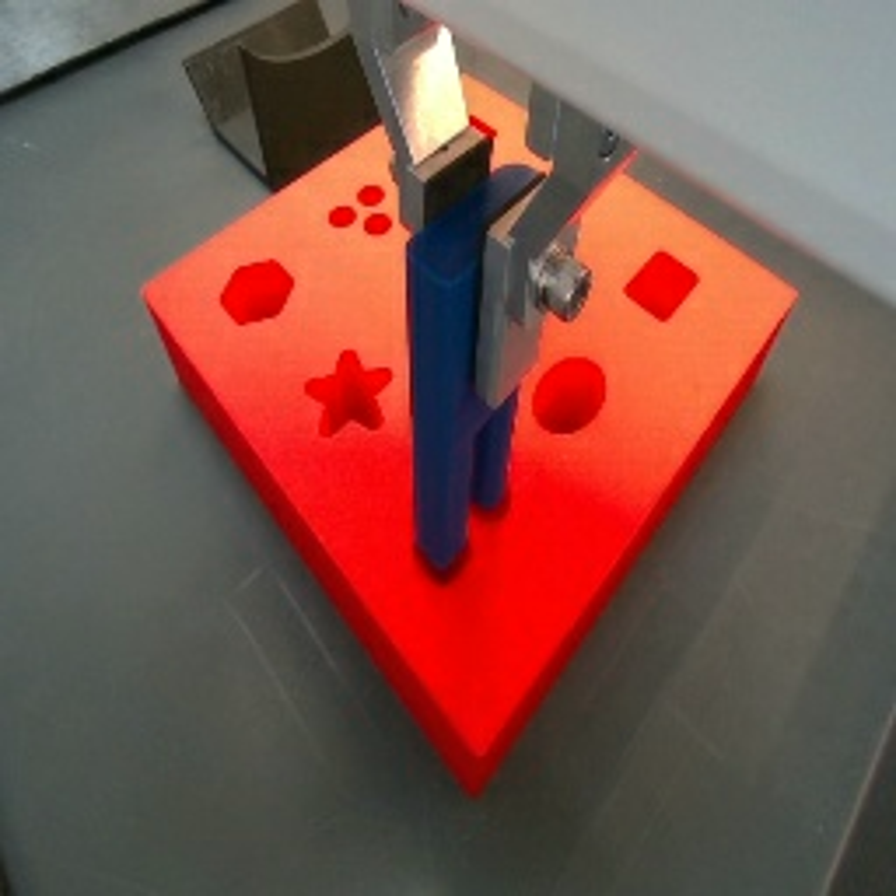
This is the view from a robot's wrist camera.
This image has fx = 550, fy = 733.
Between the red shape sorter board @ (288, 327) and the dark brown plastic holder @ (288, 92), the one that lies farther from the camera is the dark brown plastic holder.
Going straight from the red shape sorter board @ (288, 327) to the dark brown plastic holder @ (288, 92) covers 0.173 m.
